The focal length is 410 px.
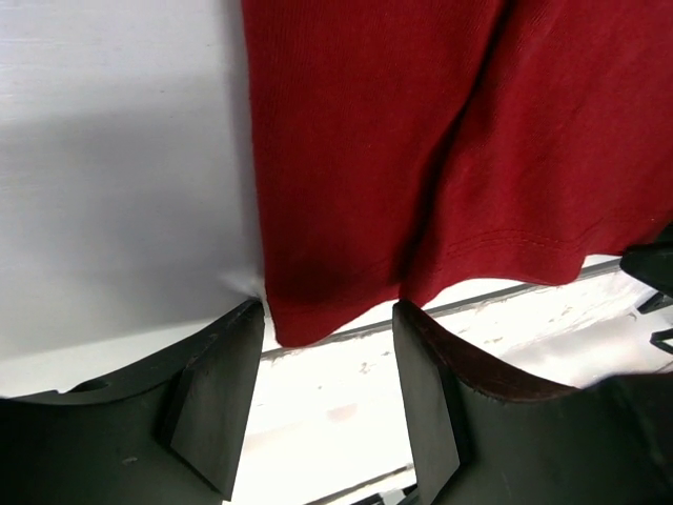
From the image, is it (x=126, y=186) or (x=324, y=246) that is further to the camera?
(x=324, y=246)

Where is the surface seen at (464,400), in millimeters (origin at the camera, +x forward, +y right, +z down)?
(66, 20, 23)

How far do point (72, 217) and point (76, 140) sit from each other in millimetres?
21

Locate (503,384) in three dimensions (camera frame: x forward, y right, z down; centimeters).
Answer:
(7.0, 2.8, 2.2)

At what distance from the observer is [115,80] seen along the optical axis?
0.248ft

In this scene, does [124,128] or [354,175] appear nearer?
[124,128]

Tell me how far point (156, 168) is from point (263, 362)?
0.110 metres

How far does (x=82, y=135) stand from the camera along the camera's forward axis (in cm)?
8.1

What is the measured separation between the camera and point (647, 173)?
0.539 feet

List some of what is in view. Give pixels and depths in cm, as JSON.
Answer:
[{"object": "shirt", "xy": [421, 137], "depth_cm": 10.9}]

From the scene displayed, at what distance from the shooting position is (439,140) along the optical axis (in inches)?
4.42

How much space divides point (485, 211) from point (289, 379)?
0.409 ft

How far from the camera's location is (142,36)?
0.072 m

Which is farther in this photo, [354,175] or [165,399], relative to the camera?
[354,175]

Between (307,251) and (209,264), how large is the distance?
29mm

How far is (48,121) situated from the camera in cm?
7.6

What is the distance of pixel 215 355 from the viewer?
0.102 meters

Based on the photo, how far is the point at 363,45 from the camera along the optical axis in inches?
3.31
